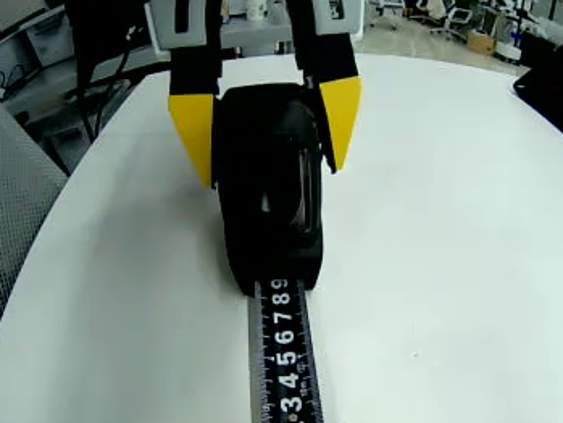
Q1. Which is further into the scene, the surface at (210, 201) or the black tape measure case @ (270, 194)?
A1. The more distant is the surface at (210, 201).

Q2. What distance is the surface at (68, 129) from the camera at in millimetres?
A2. The depth is 1222 mm.

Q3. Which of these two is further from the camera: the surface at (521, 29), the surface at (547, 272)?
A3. It's the surface at (521, 29).

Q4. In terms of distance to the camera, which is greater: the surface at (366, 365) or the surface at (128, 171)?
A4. The surface at (128, 171), it's more distant.

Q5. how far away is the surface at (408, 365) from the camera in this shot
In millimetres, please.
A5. The surface at (408, 365) sits about 133 mm away.

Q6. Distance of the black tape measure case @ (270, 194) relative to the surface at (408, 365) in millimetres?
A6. Just about 96 mm.

